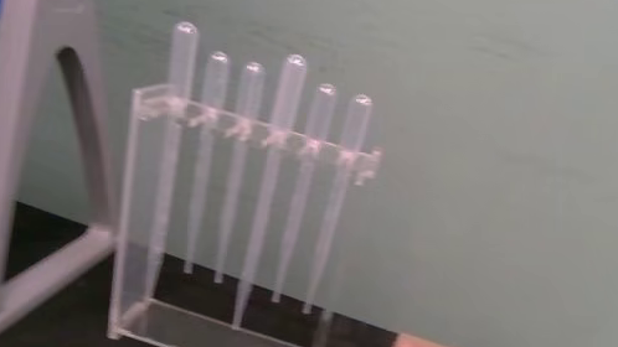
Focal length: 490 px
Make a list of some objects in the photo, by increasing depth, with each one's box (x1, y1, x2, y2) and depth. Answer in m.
1. clear plastic pipette: [303, 95, 372, 314], 0.292 m
2. clear plastic pipette: [145, 22, 199, 296], 0.295 m
3. clear plastic pipette: [232, 55, 307, 328], 0.296 m
4. clear plastic pipette: [215, 62, 264, 283], 0.296 m
5. clear plastic pipette: [272, 84, 336, 302], 0.301 m
6. clear plastic pipette: [184, 52, 230, 274], 0.304 m

